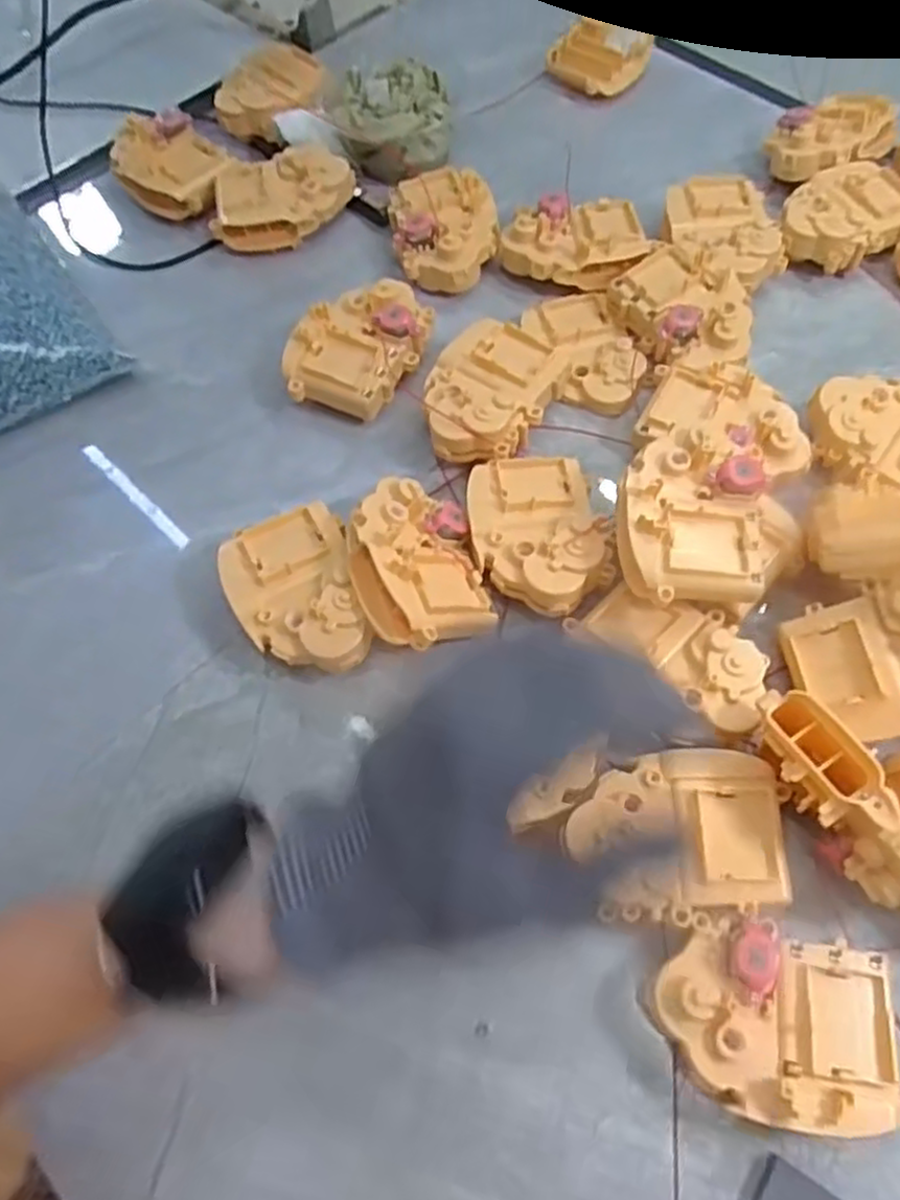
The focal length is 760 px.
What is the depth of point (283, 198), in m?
0.531
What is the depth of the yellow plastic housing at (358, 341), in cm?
48.5
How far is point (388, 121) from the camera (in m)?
0.545
